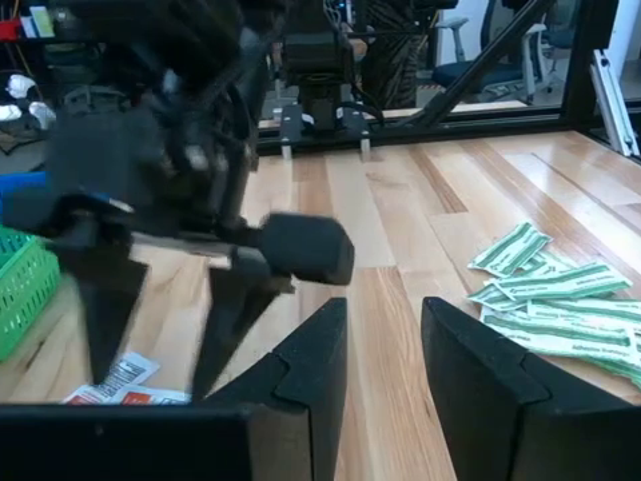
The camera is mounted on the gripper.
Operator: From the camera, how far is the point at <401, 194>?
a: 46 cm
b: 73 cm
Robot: a
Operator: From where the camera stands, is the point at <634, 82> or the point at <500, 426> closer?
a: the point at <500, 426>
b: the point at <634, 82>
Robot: a
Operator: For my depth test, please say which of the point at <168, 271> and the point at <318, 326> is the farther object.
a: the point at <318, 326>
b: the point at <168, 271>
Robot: b
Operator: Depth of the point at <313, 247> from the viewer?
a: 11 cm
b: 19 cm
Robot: b
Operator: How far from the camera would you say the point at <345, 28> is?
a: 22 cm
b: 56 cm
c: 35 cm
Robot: b
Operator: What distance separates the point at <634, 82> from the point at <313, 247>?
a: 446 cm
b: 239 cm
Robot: a
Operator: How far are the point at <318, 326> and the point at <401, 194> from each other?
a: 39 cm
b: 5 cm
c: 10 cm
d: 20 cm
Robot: a
